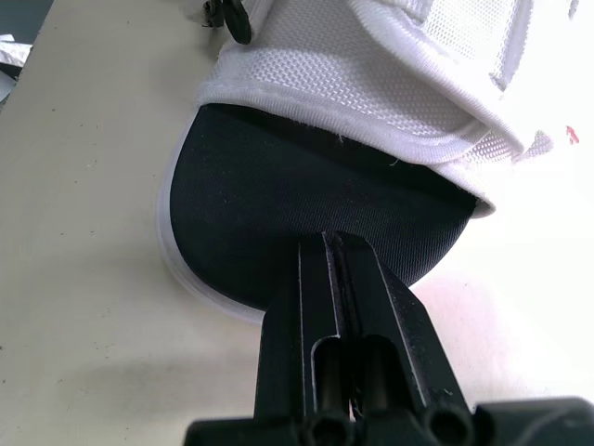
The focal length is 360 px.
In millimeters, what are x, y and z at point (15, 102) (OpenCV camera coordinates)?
(-90, -39, 114)

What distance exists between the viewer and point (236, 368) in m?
0.108

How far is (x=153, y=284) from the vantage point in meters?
0.109

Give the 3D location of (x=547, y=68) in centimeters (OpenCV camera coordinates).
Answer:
(6.4, -4.0, 9.3)

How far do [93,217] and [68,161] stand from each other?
0.069 ft

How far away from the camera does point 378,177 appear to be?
4.13 inches

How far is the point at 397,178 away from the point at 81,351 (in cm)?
10.4

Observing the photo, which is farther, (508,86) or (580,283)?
(580,283)

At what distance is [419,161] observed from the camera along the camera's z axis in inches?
3.47

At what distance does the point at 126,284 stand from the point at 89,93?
0.221 ft

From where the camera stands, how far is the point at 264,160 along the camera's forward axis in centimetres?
10.2

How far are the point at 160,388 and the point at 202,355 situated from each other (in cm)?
1.5

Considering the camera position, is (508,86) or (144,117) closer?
(508,86)

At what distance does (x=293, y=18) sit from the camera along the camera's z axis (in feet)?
0.307

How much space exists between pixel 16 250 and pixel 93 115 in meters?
0.049

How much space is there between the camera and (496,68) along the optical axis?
0.084m

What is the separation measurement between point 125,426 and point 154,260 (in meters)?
0.046

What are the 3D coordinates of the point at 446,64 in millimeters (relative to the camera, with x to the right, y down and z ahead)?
(33, -35, 79)

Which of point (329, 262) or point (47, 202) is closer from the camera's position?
point (329, 262)

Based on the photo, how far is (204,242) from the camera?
10.1 centimetres

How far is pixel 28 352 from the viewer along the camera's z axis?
3.92 inches
